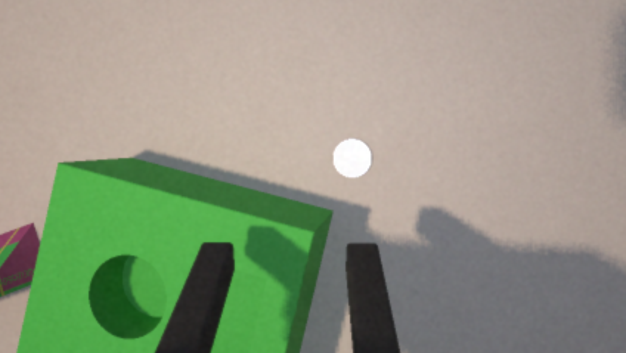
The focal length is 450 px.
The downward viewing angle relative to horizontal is 78 deg.
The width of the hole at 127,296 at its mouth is 38 mm.
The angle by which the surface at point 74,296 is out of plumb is 90 deg.
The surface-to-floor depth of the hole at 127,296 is 25 mm.
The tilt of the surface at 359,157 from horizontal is 0 deg.
